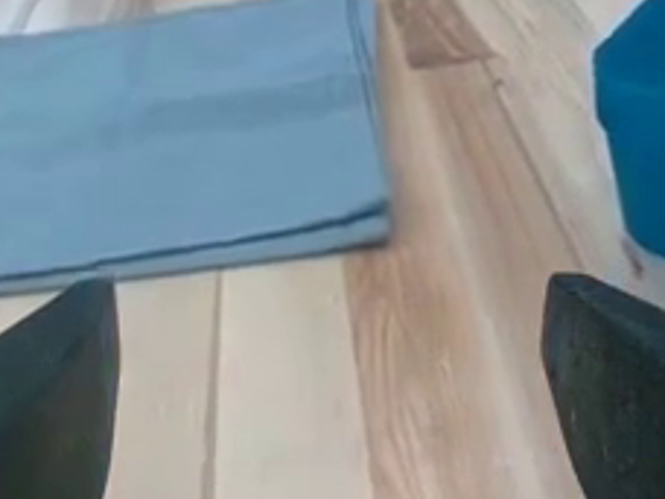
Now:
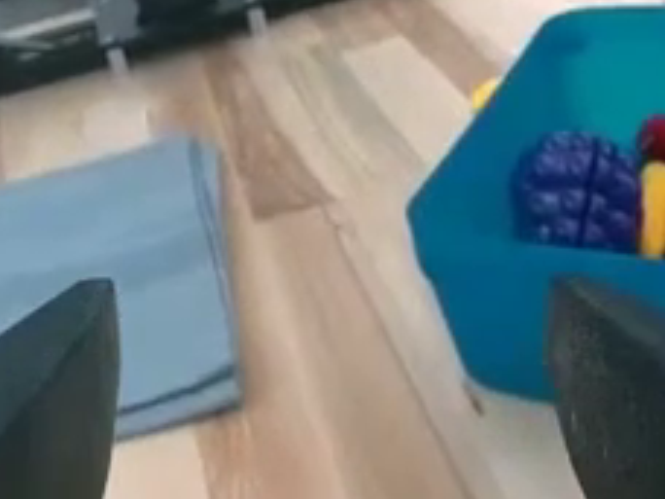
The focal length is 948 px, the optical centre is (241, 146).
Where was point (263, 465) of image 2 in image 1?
[410, 298]
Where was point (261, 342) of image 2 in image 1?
[413, 182]
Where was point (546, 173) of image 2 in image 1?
out of view
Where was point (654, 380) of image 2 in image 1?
on the gripper
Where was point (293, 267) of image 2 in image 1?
[447, 117]
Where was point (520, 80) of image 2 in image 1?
out of view
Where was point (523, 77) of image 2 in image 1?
out of view
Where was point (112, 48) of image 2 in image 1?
out of view
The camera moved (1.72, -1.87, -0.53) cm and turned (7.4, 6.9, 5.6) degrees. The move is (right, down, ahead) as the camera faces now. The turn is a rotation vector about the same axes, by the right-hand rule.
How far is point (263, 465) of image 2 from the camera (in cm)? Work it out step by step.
In image 1: (410, 298)
Lens distortion: small
Without the rotation = (410, 298) rotated by (-7.4, -6.9, -5.6) degrees = (317, 411)
Disparity in x = 317 - 263 = 54 px
Pixels from centre = 317 - 241 = 76 px
Depth = (focal length * move right - pixels from centre * move ahead) / disparity = (948 * 1.72 - 76 * (-0.53)) / 54 = (1630.56 - (-40.28)) / 54 = 1670.84 / 54 = 30.9 cm
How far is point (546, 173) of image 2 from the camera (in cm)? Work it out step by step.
In image 1: out of view, so can't triangulate
Depth by eye ≈ 35.2 cm
